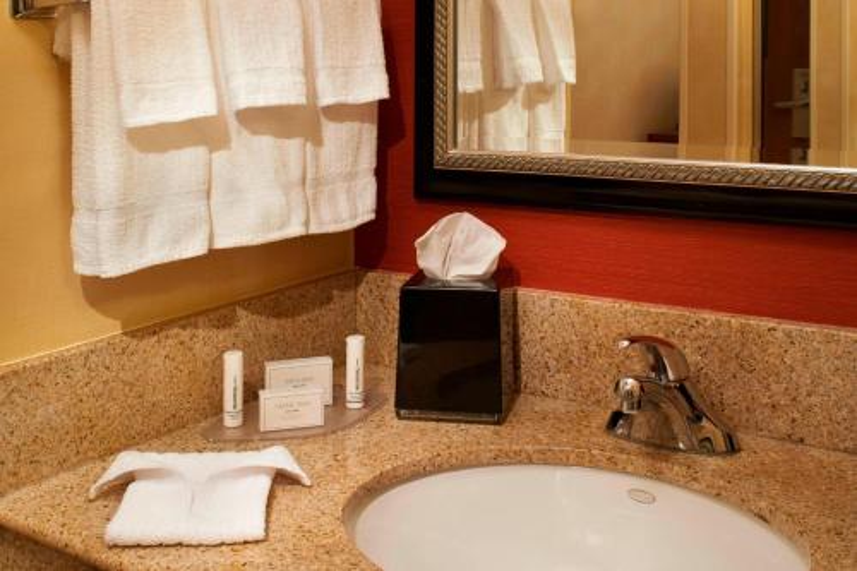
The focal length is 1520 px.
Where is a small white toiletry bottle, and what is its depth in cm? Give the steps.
Position in the image: (232, 390)
Edge pixels: (232, 427), (233, 350)
Apparent span = √((233 - 232)² + (427 - 350)²) = 77 px
True span ≈ 7.7 cm
Depth = focal length × true span / apparent span = 1520 × 7.7 / 77 = 152.0 cm
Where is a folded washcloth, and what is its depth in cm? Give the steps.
Position in the image: (194, 496)
Edge pixels: (89, 498), (309, 480)
Apparent span = √((309 - 89)² + (498 - 480)²) = 221 px
True span ≈ 19.4 cm
Depth = focal length × true span / apparent span = 1520 × 19.4 / 221 = 133.4 cm
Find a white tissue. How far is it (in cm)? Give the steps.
Position in the image: (460, 249)
Edge pixels: (417, 252), (504, 244)
Apparent span = √((504 - 417)² + (252 - 244)²) = 87 px
True span ≈ 9.1 cm
Depth = focal length × true span / apparent span = 1520 × 9.1 / 87 = 159.0 cm
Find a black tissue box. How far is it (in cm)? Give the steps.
Position in the image: (456, 348)
Edge pixels: (449, 419), (461, 282)
Apparent span = √((461 - 449)² + (419 - 282)²) = 138 px
True span ≈ 13.9 cm
Depth = focal length × true span / apparent span = 1520 × 13.9 / 138 = 153.1 cm
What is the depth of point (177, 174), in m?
1.422
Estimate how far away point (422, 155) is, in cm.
168.9
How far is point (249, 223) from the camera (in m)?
1.498
